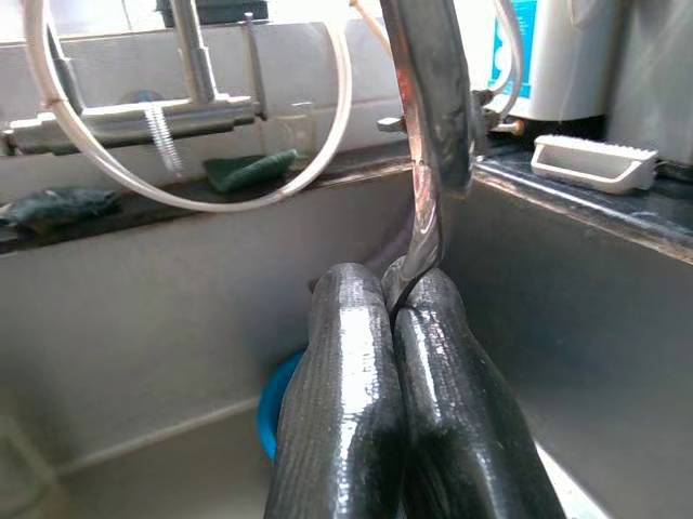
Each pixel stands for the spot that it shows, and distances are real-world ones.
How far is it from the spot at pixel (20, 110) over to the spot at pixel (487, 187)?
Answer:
360 mm
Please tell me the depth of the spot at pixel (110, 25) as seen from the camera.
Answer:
335 mm
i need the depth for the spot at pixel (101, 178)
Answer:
352 mm
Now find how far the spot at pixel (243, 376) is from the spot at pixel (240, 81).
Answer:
276 mm
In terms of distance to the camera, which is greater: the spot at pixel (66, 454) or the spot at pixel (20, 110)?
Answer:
the spot at pixel (66, 454)
